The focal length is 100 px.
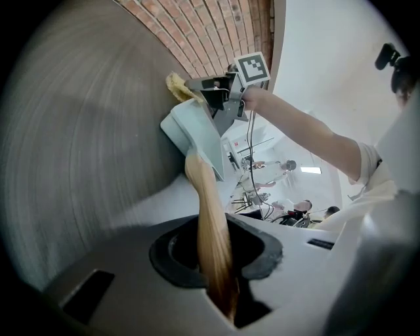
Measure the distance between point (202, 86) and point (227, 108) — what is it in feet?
0.270

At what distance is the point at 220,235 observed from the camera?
69mm

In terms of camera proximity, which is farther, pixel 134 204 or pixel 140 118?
pixel 140 118

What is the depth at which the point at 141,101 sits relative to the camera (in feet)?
0.340

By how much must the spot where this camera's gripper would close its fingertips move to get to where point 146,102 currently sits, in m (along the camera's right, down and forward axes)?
(-0.102, -0.147, 0.004)

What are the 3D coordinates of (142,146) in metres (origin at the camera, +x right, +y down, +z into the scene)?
(-0.072, -0.021, 0.090)

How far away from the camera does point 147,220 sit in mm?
69

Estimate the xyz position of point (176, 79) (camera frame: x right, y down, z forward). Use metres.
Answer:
(-0.082, -0.206, 0.184)

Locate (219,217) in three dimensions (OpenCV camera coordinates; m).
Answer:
(0.007, 0.044, 0.079)

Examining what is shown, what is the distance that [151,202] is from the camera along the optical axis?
81 millimetres

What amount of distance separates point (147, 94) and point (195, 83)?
0.123m

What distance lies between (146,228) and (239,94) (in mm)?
261

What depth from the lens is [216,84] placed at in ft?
0.603

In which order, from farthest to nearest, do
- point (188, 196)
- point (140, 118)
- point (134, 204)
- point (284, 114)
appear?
point (284, 114), point (188, 196), point (140, 118), point (134, 204)

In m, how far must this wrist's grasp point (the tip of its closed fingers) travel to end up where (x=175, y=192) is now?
0.057

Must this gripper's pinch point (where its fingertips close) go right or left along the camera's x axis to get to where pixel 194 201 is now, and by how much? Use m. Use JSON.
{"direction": "left", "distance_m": 0.034}

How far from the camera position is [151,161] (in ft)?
0.318

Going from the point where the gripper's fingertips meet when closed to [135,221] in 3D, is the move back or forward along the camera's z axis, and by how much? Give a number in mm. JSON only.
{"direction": "back", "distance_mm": 51}

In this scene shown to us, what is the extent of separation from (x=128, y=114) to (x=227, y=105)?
0.211 metres

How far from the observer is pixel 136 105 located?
3.74 inches

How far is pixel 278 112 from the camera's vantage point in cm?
19.8

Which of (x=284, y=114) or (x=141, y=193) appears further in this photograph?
(x=284, y=114)

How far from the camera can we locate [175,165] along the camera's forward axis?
133 millimetres

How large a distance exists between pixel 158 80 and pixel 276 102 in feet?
0.903

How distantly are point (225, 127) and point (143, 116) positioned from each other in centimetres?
118.7

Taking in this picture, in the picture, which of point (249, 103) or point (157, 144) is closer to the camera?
point (157, 144)

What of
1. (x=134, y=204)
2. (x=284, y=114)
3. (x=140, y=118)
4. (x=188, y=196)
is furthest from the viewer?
(x=284, y=114)
